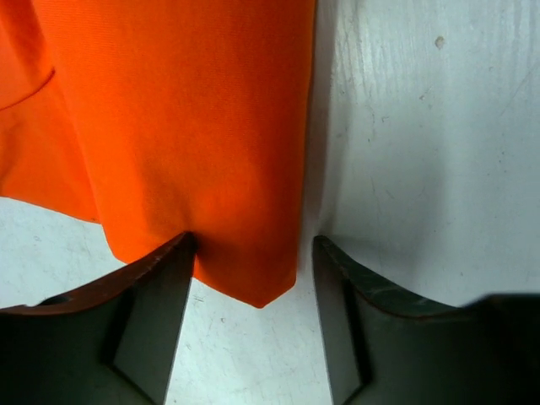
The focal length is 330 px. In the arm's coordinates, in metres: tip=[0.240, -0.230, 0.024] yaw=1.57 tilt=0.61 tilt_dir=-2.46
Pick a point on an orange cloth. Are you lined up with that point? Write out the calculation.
Orange cloth: pixel (153, 116)
Spot straight below the gripper: (251, 242)
Offset right in the picture ≈ -0.026 m
Offset up in the picture ≈ 0.057 m
Picture right, in the arm's axes = (cos(yaw), sin(yaw)) = (cos(1.57), sin(1.57)) = (0.001, 1.000)
Picture up, in the arm's axes = (-sin(yaw), cos(yaw)) = (-1.000, 0.001)
Move = offset right · picture right + offset up · picture up = -0.026 · (0.001, 1.000) + 0.057 · (-1.000, 0.001) = (-0.057, -0.026) m
Goal = tip + move = (0.240, -0.230) + (-0.057, -0.026) = (0.183, -0.256) m
Length of the move = √((-0.057)² + (-0.026)²) = 0.063 m
Lined up (within 0.02 m)? 0.063 ≥ 0.02, so no
